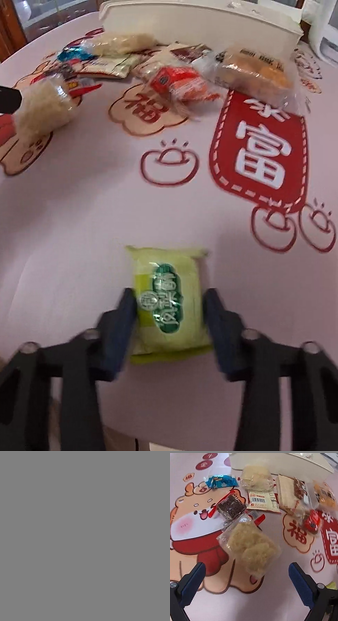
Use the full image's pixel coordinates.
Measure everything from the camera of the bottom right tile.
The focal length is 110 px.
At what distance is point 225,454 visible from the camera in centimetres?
27.2

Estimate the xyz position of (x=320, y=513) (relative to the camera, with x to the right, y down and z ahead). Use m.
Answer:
(0.179, -0.061, 0.236)

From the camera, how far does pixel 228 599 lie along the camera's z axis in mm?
147

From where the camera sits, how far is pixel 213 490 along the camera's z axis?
8.31 inches

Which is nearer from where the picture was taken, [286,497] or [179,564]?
[179,564]

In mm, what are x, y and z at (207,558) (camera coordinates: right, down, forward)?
(-77, 36, 164)

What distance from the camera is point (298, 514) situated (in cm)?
19.2

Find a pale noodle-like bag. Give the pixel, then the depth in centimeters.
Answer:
(249,546), 15.1 centimeters

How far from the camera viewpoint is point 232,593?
15.1 centimetres

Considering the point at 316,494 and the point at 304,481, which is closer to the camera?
the point at 316,494

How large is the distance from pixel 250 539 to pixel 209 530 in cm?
8.3

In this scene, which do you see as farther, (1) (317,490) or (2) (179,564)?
(1) (317,490)

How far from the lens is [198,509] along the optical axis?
7.50 inches

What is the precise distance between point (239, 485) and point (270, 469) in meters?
0.097

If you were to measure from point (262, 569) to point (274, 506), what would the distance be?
4.74 inches

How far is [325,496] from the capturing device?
7.99 inches

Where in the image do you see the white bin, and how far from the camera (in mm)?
[274, 459], 204 mm

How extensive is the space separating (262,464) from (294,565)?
9.64 inches

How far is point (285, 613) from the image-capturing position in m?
0.149
